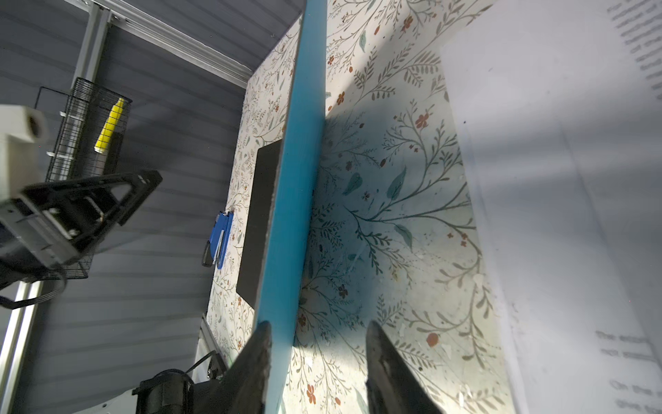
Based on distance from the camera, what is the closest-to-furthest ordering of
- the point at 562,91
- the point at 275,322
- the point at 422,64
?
the point at 275,322, the point at 562,91, the point at 422,64

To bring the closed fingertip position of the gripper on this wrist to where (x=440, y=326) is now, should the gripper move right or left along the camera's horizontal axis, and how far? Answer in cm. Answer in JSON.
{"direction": "right", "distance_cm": 9.0}

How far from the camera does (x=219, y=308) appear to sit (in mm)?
598

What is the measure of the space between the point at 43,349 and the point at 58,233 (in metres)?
0.614

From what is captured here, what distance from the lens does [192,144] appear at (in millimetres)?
704

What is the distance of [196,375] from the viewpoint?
671 millimetres

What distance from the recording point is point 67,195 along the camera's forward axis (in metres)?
0.210

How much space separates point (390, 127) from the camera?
0.241 meters

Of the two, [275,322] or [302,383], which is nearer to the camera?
[275,322]

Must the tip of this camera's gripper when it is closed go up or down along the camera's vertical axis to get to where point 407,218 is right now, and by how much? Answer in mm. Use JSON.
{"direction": "up", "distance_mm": 37}

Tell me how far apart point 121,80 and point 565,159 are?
858 millimetres

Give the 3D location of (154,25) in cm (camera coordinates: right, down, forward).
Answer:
(-44.4, -44.9, 62.8)

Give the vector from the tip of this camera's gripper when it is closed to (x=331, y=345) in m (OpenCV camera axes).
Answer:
(0.014, 0.098, 0.163)

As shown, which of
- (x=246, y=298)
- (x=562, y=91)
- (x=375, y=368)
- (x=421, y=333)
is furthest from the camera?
(x=246, y=298)

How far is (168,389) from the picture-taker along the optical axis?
40.0 cm

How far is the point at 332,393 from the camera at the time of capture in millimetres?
244

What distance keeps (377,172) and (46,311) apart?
0.793 metres

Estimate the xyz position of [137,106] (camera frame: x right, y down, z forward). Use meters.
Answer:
(-0.490, -0.243, 0.628)

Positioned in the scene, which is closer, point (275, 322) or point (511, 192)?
point (275, 322)

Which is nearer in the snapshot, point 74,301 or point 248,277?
point 248,277

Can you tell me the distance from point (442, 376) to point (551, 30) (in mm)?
227

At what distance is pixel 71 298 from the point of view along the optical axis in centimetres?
55.8

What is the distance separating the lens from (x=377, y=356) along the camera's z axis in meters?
0.075

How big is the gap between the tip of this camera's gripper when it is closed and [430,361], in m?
0.130

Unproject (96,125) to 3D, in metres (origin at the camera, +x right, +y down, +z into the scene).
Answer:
(-0.539, -0.174, 0.562)

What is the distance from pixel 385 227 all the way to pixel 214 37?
28.71 inches

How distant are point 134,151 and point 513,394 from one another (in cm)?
81.4
